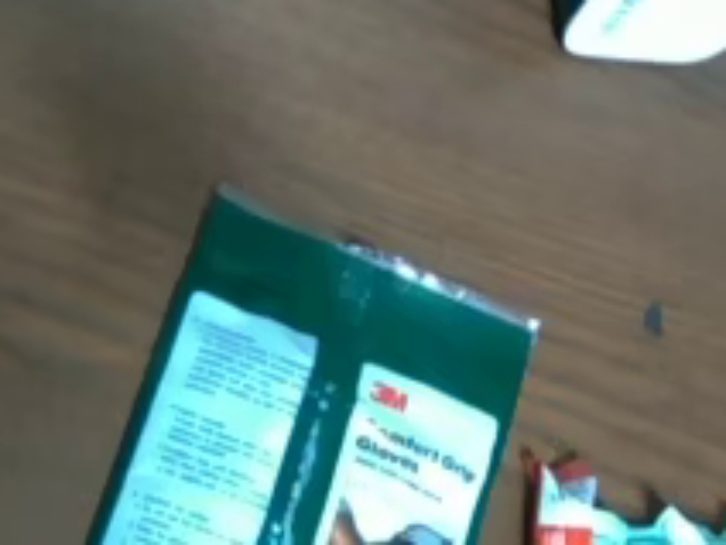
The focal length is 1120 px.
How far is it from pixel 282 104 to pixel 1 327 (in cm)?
15.1

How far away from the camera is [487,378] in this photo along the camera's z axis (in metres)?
0.449

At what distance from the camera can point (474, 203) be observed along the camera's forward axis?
1.580 feet

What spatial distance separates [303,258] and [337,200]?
33 mm

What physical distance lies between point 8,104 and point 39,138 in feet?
0.059

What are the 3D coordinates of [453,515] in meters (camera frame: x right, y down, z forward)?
(0.032, 0.091, 0.422)

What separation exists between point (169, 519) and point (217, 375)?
56mm

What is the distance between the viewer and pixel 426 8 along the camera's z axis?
50.7 cm

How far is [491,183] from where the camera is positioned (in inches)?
19.23

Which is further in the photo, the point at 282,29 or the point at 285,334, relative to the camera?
the point at 282,29

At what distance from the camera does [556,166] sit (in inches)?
19.91

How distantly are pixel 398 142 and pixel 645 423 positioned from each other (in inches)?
6.09

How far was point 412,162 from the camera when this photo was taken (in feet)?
1.564

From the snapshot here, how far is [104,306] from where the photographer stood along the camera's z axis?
402mm

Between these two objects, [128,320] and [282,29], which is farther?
[282,29]

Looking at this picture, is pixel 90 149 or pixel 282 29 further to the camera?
pixel 282 29

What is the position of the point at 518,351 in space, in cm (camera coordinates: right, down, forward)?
(6.0, 3.2, 46.0)

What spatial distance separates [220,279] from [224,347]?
0.090 ft

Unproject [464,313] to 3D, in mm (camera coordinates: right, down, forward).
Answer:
(38, 17, 456)

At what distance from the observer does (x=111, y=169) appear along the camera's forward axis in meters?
0.422

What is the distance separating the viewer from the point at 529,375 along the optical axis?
1.522 ft
